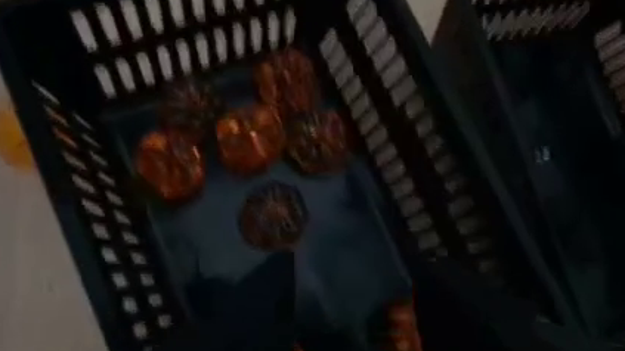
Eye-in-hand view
Operator: Find out if the orange trinkets at [232, 143] is farther than 30 cm from the camera
Reply YES or NO.
Robot: NO
Operator: Distance of the point at [506, 16] from the lens, in cm?
Robot: about 19.7 cm
Operator: Which one is farther, camera-wise: the point at [475, 149] or the point at [420, 232]?
Robot: the point at [420, 232]
Operator: How far does the orange trinkets at [232, 143] sit from the point at [612, 70], in cm?
Robot: about 17.6 cm
